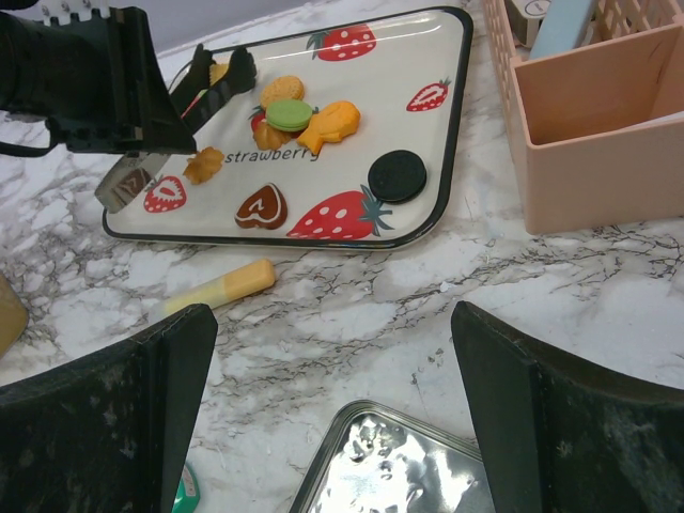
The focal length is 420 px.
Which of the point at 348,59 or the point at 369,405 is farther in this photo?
the point at 348,59

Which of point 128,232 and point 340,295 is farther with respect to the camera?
point 128,232

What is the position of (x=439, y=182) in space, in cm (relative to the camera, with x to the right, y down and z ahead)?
(7.2, -5.9, 31.9)

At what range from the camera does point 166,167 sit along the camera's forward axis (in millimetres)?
454

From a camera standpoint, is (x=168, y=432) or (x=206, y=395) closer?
(x=168, y=432)

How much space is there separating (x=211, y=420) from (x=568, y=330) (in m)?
0.246

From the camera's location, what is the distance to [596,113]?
0.259 metres

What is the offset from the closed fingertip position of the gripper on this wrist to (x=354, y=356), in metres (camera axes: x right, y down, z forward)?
(0.012, 0.046, 0.135)

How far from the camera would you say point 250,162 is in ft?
1.343

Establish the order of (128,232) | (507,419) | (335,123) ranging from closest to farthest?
(507,419)
(335,123)
(128,232)

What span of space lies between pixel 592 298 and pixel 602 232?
0.153ft

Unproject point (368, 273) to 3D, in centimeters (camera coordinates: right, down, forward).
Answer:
(1.7, 1.0, 31.1)

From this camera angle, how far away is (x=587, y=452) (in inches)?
2.53

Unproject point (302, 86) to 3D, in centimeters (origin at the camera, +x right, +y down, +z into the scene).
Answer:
(-4.3, -17.7, 42.6)

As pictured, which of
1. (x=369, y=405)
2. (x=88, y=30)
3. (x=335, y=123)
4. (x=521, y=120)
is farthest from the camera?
(x=335, y=123)

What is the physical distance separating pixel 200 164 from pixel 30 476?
0.395 m

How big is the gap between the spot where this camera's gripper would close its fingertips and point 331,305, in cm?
16.0

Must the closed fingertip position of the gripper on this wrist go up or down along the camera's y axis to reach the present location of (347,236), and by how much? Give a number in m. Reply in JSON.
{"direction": "up", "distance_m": 0.037}

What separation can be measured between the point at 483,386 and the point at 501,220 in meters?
0.202

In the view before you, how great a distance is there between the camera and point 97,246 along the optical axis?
440 millimetres

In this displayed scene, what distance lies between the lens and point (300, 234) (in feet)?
1.131

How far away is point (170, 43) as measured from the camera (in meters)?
0.595

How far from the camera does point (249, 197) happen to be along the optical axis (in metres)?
0.375

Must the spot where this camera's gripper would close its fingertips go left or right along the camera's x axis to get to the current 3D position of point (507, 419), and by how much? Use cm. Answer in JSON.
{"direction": "right", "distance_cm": 4.4}

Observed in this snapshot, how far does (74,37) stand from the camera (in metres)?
0.272

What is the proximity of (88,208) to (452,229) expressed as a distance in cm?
41.5

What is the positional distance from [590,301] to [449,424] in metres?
0.112
